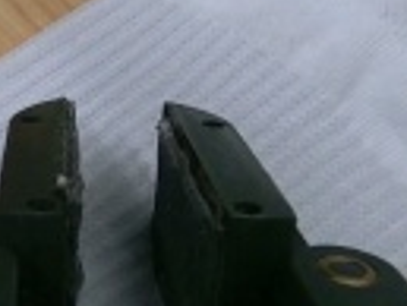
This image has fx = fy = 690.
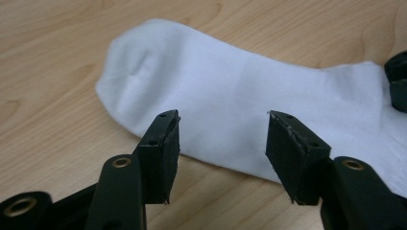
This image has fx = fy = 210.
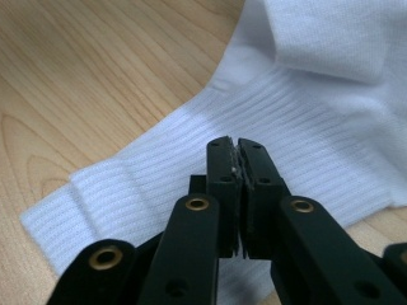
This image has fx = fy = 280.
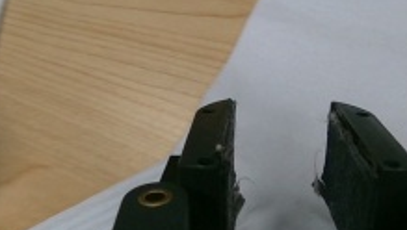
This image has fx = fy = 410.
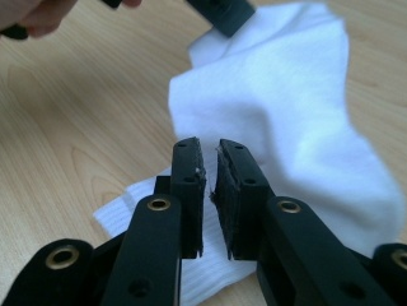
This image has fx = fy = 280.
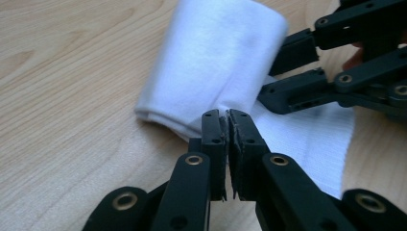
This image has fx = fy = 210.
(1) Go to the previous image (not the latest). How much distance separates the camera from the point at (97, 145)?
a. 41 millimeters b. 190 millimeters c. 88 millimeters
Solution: b. 190 millimeters
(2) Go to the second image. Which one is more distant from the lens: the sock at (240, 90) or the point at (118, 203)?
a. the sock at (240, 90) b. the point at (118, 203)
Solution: a. the sock at (240, 90)
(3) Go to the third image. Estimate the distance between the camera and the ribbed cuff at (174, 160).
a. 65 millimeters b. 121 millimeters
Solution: b. 121 millimeters
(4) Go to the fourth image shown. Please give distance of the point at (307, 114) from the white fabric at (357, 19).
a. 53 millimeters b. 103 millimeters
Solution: a. 53 millimeters
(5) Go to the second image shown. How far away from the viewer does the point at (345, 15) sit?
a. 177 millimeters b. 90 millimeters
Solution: a. 177 millimeters
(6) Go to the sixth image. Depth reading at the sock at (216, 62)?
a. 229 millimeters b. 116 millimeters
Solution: b. 116 millimeters
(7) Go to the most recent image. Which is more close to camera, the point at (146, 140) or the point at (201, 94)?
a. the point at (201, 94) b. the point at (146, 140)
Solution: a. the point at (201, 94)
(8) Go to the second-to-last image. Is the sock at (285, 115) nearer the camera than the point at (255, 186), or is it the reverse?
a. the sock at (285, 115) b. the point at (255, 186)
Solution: b. the point at (255, 186)
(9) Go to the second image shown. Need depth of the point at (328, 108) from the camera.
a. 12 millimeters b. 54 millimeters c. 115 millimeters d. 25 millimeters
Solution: c. 115 millimeters
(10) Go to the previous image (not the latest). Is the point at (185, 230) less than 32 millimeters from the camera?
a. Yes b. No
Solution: b. No
